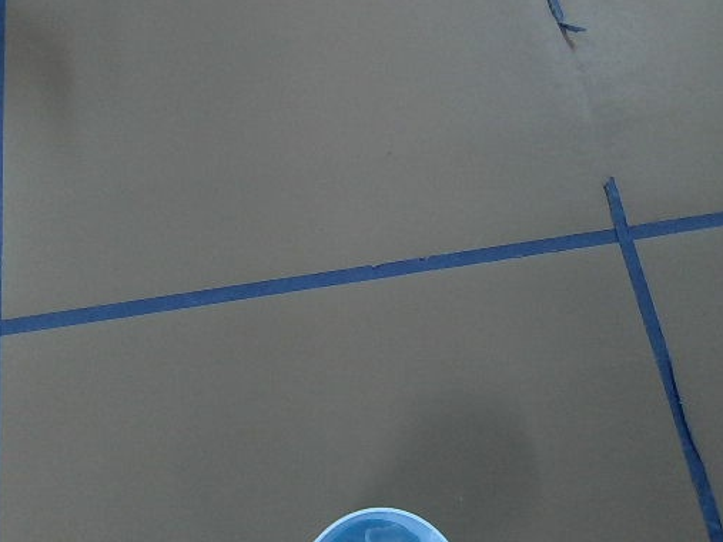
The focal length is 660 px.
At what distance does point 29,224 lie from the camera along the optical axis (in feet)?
1.40

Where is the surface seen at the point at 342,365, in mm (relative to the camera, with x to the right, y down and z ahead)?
(-11, 57, 404)

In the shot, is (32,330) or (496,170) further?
(496,170)

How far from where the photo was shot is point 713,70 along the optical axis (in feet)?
1.55

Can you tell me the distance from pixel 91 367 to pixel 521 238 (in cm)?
27.8

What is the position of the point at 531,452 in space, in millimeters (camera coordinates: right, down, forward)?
(100, 107, 392)

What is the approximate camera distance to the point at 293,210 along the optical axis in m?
0.43

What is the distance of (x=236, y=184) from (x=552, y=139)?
21.8 cm

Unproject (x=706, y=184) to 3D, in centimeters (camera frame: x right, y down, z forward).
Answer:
(23.5, -5.9, 44.6)

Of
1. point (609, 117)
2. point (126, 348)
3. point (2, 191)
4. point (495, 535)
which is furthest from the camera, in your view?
point (609, 117)

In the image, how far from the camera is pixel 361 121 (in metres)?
0.45

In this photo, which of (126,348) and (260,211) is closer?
(126,348)

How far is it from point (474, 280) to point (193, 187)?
0.19 m

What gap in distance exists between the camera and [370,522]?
328 millimetres

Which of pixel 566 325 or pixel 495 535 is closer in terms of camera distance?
pixel 495 535

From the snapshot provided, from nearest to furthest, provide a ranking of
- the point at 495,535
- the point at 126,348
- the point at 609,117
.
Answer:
the point at 495,535 → the point at 126,348 → the point at 609,117

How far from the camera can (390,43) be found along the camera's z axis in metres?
0.47

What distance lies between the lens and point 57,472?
383mm

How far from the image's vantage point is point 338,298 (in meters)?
0.42

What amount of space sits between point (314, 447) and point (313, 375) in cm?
4.1

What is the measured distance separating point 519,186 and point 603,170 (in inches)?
2.37

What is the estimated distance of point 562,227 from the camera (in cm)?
43.5

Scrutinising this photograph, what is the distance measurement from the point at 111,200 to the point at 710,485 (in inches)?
16.03
